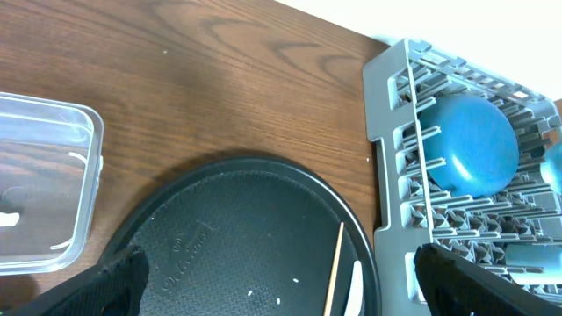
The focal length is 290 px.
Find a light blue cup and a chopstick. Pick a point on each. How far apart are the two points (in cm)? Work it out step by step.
Light blue cup: at (475, 143), depth ≈ 46.4 cm
Chopstick: at (340, 233), depth ≈ 42.3 cm
Offset in the image plane ≈ 26.8 cm
Depth offset = 46.4 - 42.3 = 4.1 cm
Distance = √(offset in the image plane² + depth offset²) = √(26.8² + 4.1²) = 27.1 cm
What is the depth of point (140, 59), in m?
0.371
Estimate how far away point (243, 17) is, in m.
0.465
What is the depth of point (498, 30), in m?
0.565
